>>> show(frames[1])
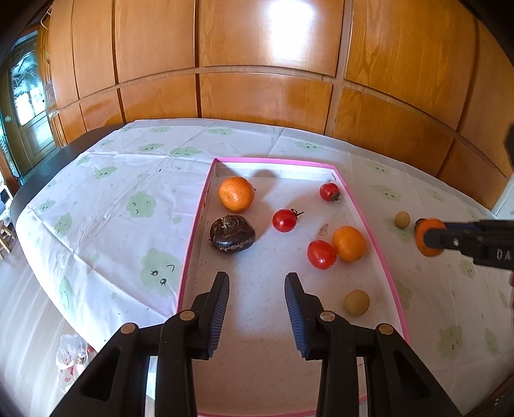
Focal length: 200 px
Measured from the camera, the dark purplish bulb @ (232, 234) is 19 centimeters away.
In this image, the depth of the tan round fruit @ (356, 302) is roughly 15 centimeters.
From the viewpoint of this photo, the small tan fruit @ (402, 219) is 25 centimeters away.
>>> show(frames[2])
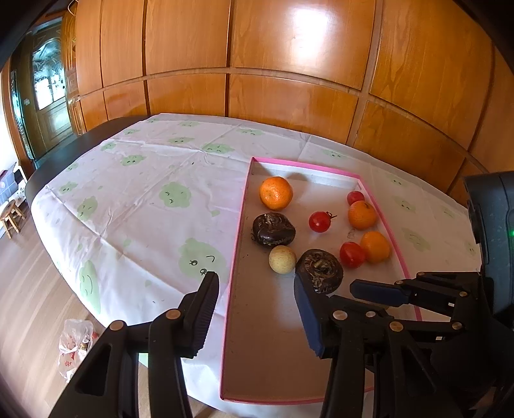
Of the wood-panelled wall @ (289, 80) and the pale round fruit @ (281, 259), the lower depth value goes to the pale round fruit.
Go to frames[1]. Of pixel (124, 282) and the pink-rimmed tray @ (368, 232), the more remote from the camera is the pink-rimmed tray @ (368, 232).
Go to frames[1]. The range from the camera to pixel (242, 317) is 15 centimeters.
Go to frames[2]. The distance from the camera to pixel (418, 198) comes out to 34 centimeters.
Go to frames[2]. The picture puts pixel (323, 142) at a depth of 45 centimeters.
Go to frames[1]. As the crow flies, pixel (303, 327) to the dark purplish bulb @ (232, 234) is 13 centimeters.
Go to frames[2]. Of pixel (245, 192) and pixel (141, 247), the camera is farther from pixel (245, 192).
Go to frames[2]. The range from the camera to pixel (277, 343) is 14 centimeters.
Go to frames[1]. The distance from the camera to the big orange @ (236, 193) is 22 centimeters.
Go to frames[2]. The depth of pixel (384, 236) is 22 centimeters.
